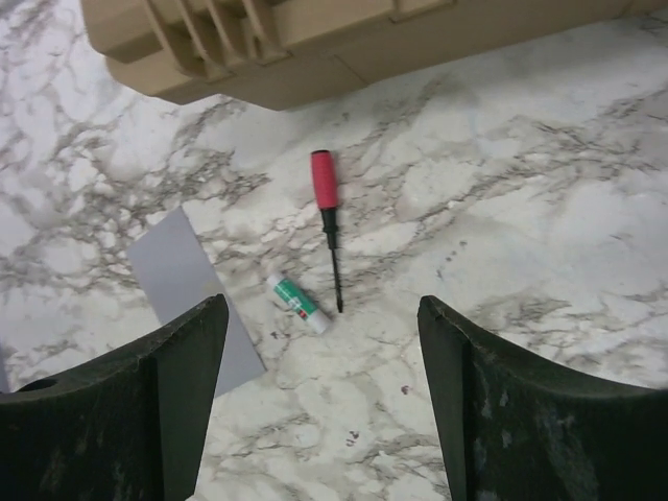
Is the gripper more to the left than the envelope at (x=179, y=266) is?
nope

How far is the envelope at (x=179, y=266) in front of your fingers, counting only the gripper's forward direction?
The envelope at (x=179, y=266) is 229 mm ahead.

